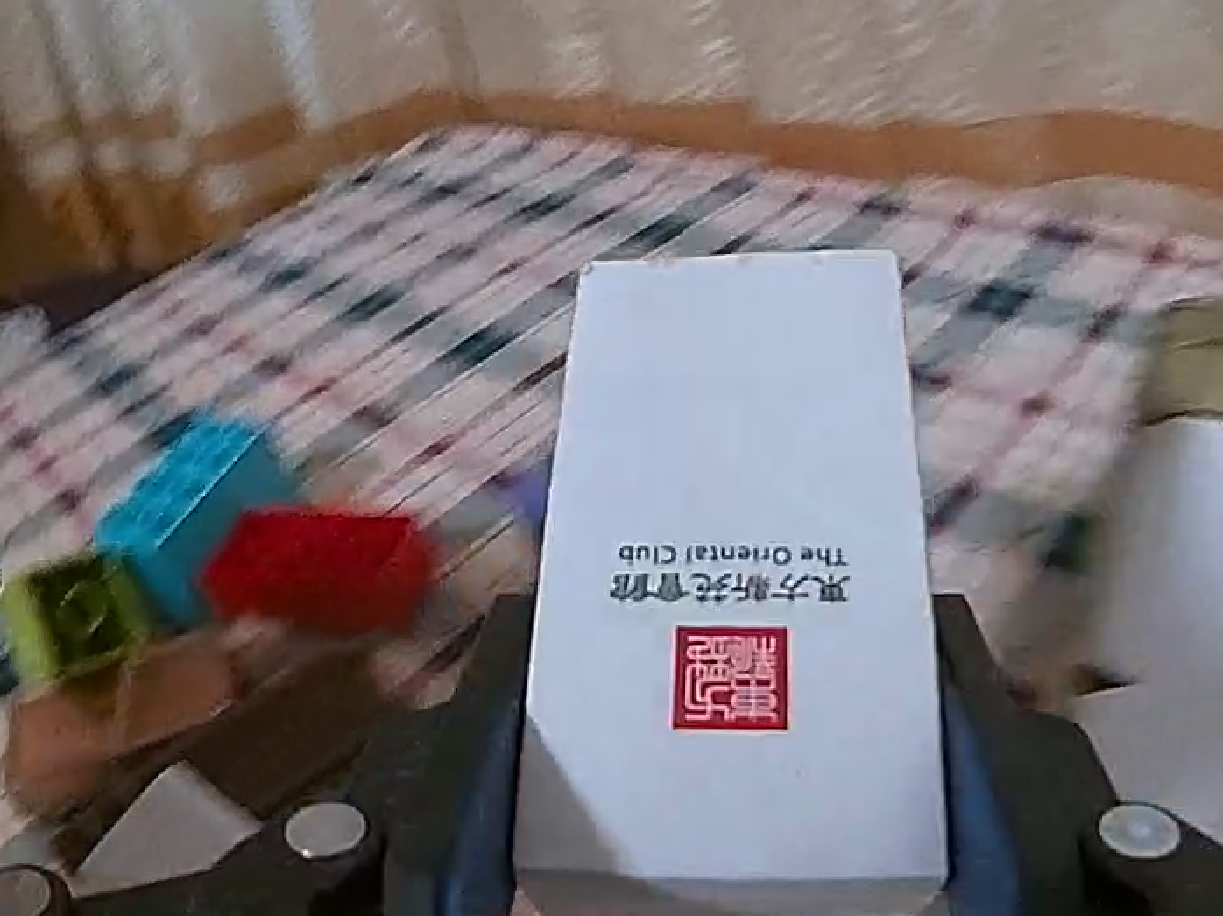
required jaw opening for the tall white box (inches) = 1.6
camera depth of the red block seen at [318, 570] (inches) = 11.1
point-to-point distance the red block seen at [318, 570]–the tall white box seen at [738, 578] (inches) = 8.4
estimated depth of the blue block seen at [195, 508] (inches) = 11.3
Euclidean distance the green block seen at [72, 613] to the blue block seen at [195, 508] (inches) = 2.0
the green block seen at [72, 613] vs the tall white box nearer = tall white box
